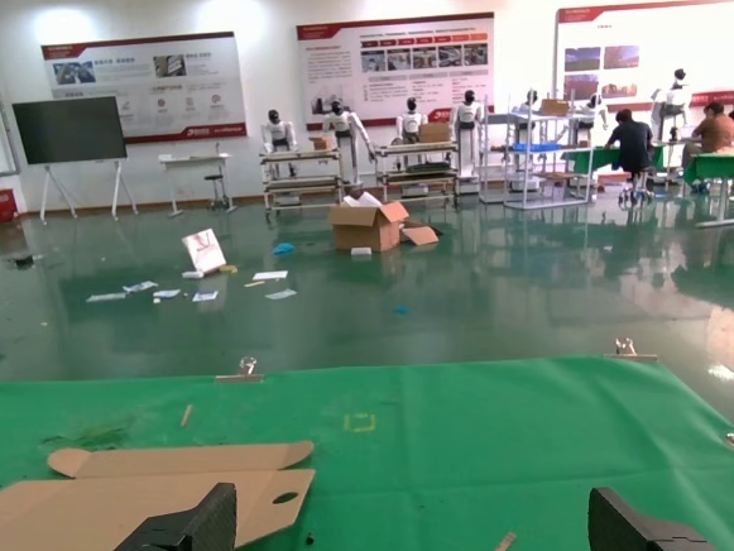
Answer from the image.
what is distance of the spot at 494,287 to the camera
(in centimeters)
370.9 centimeters.
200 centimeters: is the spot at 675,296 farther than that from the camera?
Yes.
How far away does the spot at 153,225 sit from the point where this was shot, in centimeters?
624.4 centimeters.
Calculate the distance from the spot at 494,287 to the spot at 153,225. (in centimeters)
447.4 centimeters.
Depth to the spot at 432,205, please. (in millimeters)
6769 millimeters.
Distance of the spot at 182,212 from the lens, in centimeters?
699.2 centimeters.
